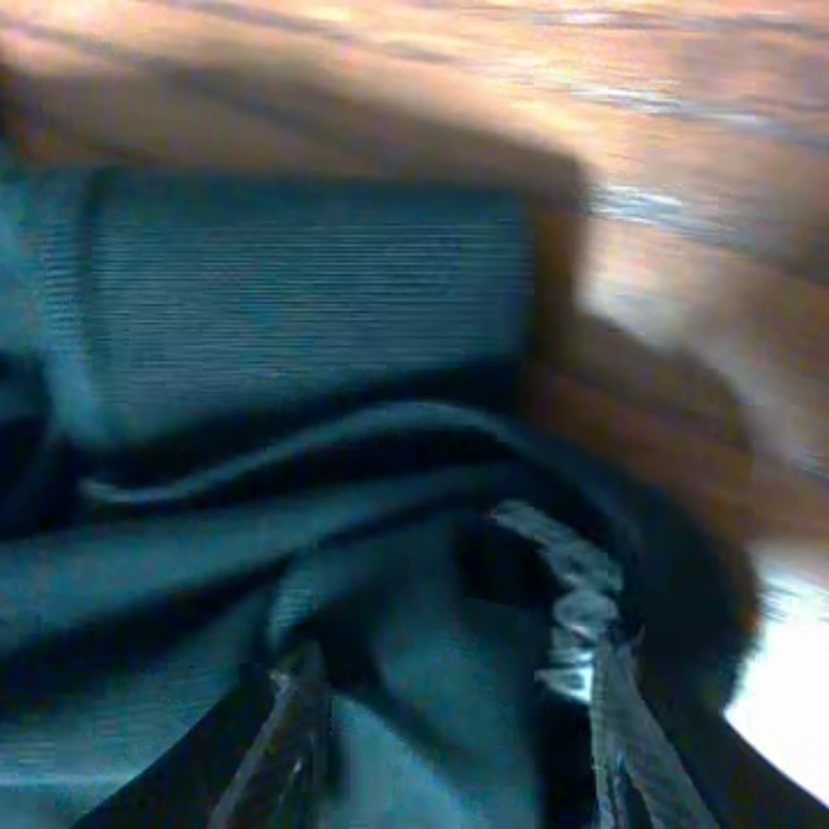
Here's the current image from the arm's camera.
| hand move to the garment seen at x=130, y=452 | Left by 5.5 centimetres, up by 1.2 centimetres, forward by 4.0 centimetres. |
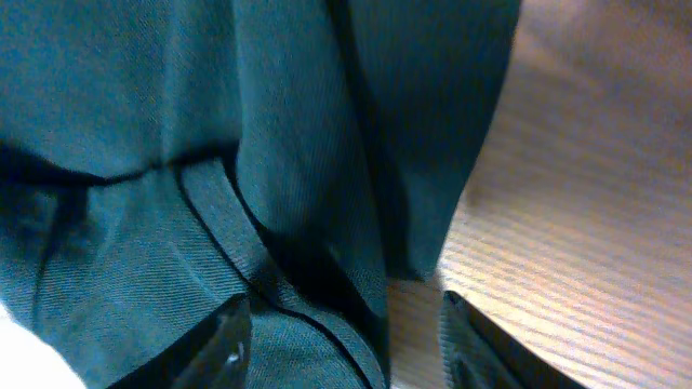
| hand move to the garment seen at x=224, y=212 | Left by 3.8 centimetres, up by 1.8 centimetres, forward by 2.8 centimetres. |
